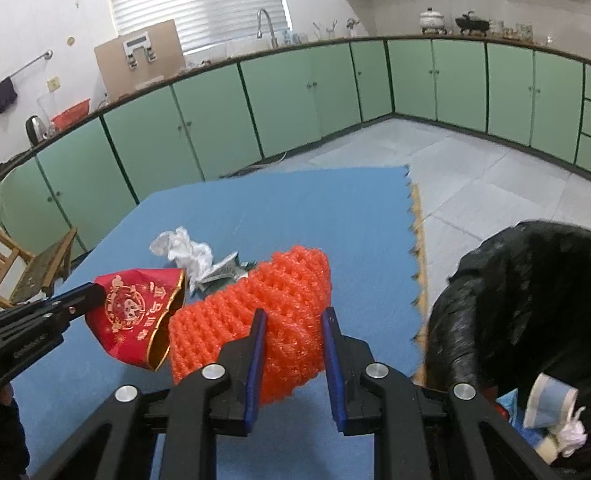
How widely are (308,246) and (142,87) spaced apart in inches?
68.82

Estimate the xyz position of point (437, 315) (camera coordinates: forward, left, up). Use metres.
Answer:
(0.222, -0.121, -0.064)

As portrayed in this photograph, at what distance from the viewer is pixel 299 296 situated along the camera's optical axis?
12.0 cm

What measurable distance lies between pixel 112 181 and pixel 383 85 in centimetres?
223.0

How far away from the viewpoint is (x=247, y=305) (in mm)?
123

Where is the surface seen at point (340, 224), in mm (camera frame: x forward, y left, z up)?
(361, -56, 19)

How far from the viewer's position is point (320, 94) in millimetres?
1920

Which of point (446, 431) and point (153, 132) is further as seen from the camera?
point (153, 132)

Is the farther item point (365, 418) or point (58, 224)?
point (58, 224)

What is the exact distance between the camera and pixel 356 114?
2.177 metres

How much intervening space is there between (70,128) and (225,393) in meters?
1.728

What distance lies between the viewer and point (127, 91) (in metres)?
1.404

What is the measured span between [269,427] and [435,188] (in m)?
1.426

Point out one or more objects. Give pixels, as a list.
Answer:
- black-lined trash bin (577, 298)
- orange foam net (256, 312)

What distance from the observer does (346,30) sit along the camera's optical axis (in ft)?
7.499

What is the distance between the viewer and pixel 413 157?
5.504 feet

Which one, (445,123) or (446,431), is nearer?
(446,431)

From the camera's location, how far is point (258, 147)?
186.3cm
